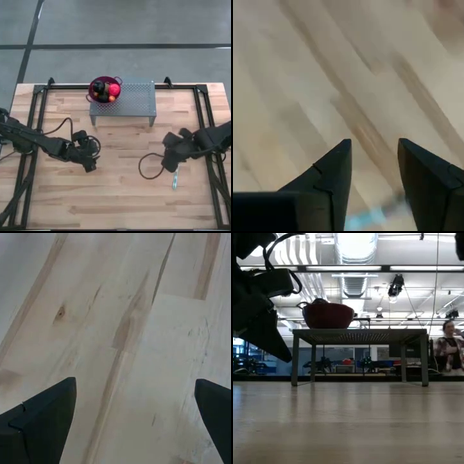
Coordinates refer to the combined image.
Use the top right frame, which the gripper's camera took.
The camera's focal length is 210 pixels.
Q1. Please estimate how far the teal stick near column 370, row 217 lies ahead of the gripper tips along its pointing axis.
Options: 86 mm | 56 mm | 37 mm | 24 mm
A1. 86 mm

